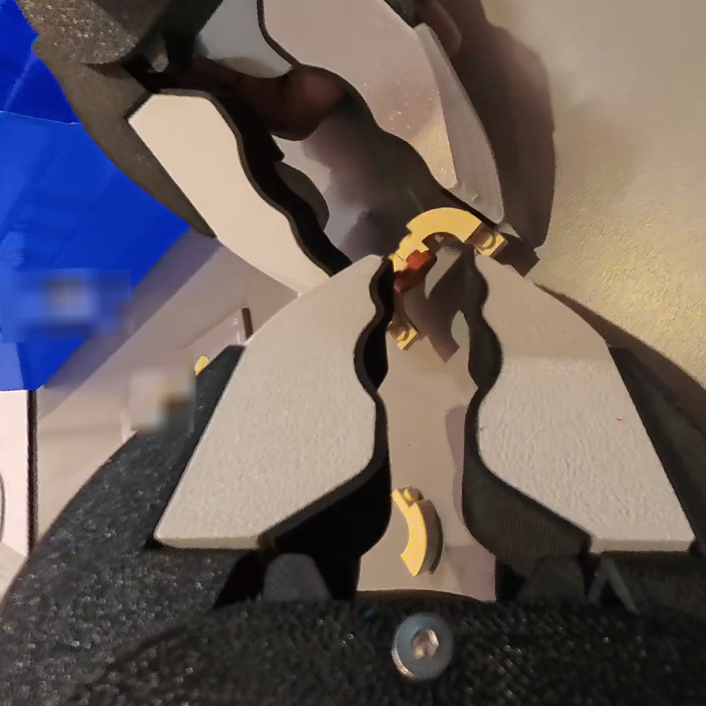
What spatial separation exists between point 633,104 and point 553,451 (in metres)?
0.12

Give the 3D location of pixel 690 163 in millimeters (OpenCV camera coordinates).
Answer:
(92, -51, 119)

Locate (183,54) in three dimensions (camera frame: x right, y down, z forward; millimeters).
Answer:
(-47, -86, 145)

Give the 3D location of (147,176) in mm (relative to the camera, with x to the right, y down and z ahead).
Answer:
(-60, -54, 159)

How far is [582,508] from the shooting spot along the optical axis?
0.06 metres

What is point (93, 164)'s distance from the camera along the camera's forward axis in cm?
23.6

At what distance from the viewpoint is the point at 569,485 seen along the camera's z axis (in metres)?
0.07

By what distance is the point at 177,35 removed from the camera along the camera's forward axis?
0.466 ft

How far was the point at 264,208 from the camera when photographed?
5.96 inches

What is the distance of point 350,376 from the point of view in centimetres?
8.8

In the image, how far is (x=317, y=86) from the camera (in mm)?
172

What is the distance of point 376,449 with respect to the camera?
7.6cm

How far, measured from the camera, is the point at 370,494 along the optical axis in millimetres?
74
